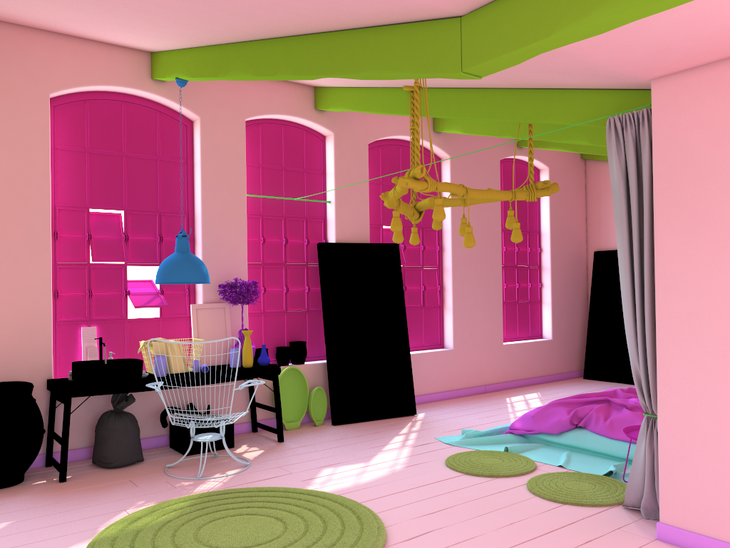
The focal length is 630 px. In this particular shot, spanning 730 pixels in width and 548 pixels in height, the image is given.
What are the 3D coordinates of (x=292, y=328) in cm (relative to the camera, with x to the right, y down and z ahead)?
(-90, 59, 785)

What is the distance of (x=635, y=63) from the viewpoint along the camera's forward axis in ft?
12.3

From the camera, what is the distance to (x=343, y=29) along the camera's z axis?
12.6ft

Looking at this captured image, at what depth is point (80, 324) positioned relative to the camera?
6374mm

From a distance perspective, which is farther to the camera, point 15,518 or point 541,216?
point 541,216

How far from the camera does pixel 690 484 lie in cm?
386

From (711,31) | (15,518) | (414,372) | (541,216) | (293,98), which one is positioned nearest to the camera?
(711,31)

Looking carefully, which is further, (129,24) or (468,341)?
(468,341)

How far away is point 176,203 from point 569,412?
4714 millimetres

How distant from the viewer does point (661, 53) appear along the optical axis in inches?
141

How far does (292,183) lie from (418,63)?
474 centimetres

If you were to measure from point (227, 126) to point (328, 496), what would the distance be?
14.1 ft

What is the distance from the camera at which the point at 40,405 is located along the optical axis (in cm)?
595

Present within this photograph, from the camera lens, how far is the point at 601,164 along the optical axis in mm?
11019

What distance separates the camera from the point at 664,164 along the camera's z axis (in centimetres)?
398

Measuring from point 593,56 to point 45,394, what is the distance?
5.46m

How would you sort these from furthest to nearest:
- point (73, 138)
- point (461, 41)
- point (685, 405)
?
point (73, 138) > point (685, 405) > point (461, 41)

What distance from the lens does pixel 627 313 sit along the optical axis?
4.28 metres

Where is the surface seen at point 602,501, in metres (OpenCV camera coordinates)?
(1.75, 1.62, 4.66)

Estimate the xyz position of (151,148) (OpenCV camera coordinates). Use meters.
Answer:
(-2.31, -1.43, 6.84)

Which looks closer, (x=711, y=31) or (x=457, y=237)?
(x=711, y=31)

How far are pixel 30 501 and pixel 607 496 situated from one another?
4447 mm

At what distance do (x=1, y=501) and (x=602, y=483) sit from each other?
4.77m
